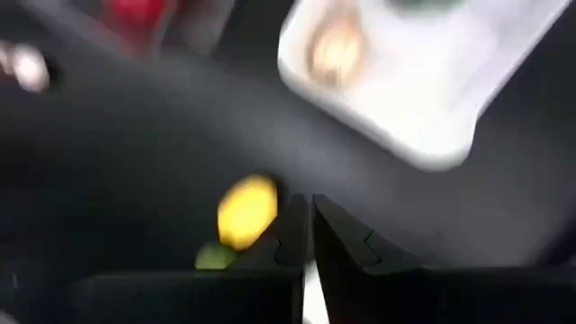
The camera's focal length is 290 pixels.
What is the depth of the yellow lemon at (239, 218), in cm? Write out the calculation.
Real size ≈ 8.0 cm
Edges: (220, 240), (272, 182)
Size in pixels = √((272 - 220)² + (240 - 182)²) = 78 px
Distance = focal length × real size / size in pixels = 290 × 8.0 / 78 = 29.7 cm
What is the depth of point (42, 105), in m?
0.374
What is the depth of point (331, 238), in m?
0.078
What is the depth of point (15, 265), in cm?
46.0
